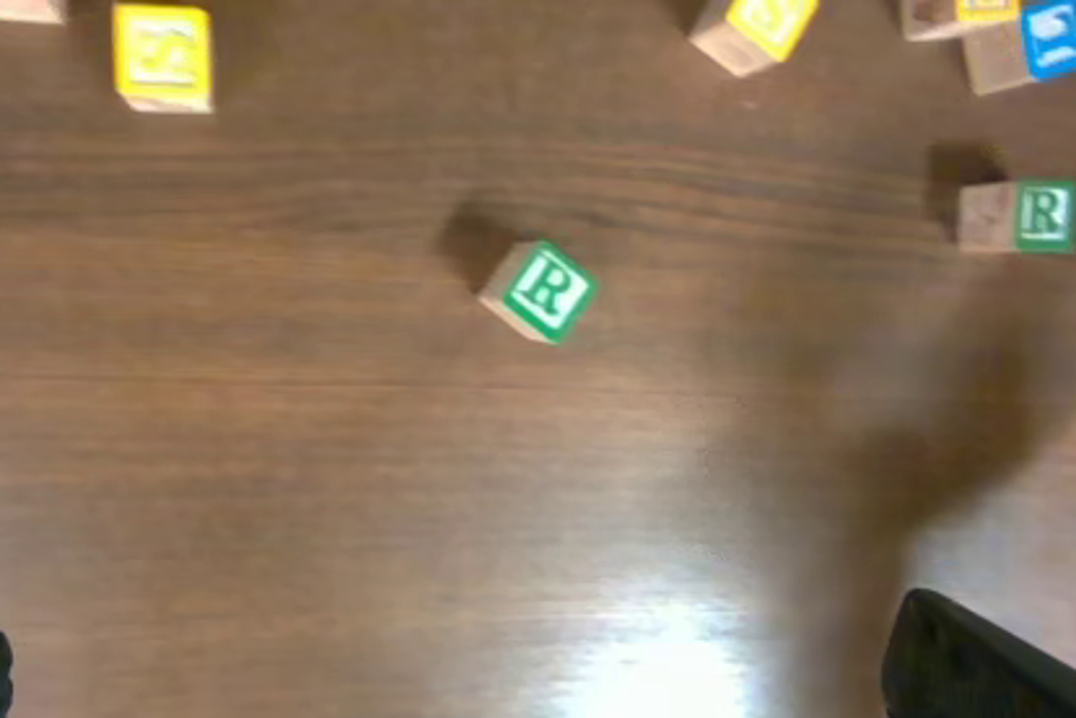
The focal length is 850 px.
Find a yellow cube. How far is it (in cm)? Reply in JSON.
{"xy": [164, 34], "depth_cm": 29.3}
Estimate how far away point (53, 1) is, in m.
0.296
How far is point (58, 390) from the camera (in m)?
0.327
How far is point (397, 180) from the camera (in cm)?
34.3
